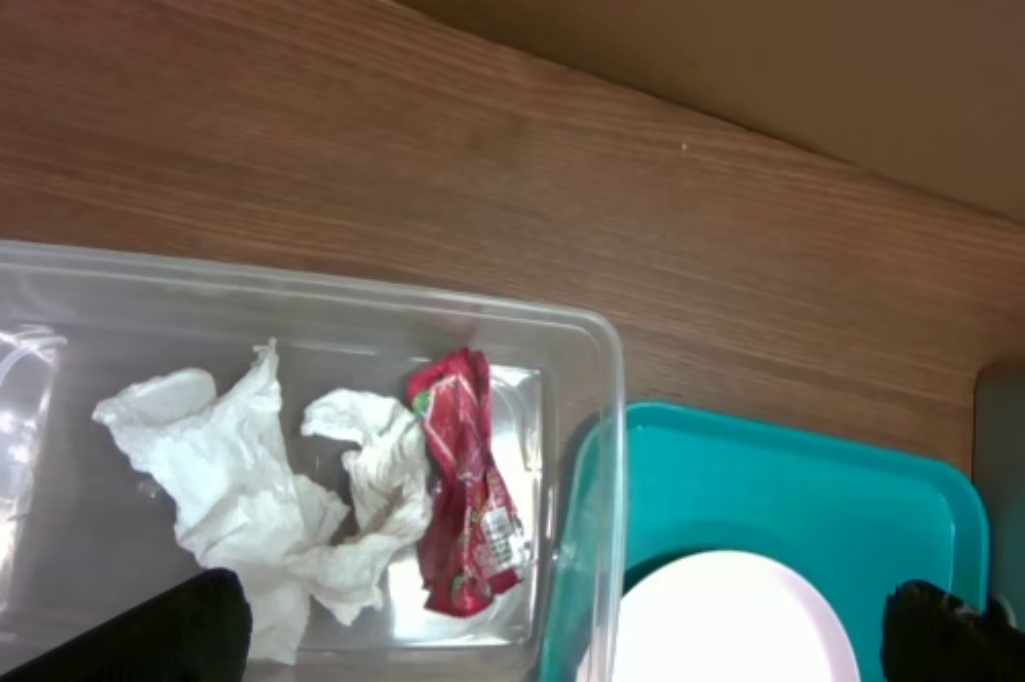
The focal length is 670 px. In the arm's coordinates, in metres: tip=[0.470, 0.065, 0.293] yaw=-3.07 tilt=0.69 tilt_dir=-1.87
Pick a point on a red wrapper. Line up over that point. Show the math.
Red wrapper: at (469, 547)
Where the gripper would land: (424, 522)
Gap right in the picture ≈ 0.024 m
Gap up in the picture ≈ -0.013 m
Picture right, in the arm's axes = (cos(yaw), sin(yaw)) = (cos(-3.07), sin(-3.07)) = (-0.997, -0.072)
Picture up, in the arm's axes = (-sin(yaw), cos(yaw)) = (0.072, -0.997)
Move = gap right * picture right + gap up * picture up = 0.024 * (-0.997, -0.072) + (-0.013) * (0.072, -0.997) = (-0.025, 0.011) m
Target = tip + move = (0.470, 0.065) + (-0.025, 0.011) = (0.445, 0.076) m
Length of the move = sqrt((-0.025)^2 + 0.011^2) = 0.027 m
Lined up already (within 0.02 m)? 0.027 >= 0.02, so no
